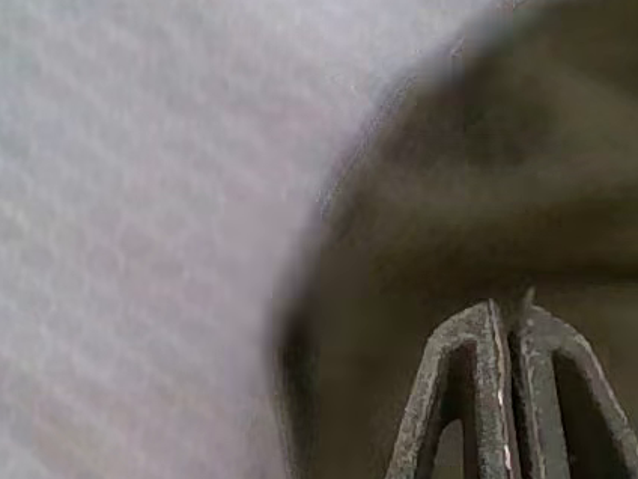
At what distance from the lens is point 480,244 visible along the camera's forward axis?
0.585 feet

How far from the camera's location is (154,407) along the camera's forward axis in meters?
0.198

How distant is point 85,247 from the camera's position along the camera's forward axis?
0.206 meters

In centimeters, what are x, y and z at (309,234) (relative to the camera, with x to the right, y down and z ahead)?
(-0.2, -0.1, 20.6)

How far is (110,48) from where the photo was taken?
0.218 metres

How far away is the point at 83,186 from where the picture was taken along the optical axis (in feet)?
0.689

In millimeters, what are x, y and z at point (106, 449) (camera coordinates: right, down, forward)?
(-42, 42, 197)

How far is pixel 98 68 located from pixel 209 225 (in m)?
0.041

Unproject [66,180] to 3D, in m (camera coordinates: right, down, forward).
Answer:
(-0.051, -0.011, 0.210)

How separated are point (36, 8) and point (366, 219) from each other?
90 millimetres

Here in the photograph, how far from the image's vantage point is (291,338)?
0.195 m

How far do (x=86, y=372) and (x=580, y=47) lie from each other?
0.392 ft

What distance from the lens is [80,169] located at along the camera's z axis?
0.692 ft

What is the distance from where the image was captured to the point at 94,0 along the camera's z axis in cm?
22.1

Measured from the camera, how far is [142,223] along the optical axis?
0.208 meters
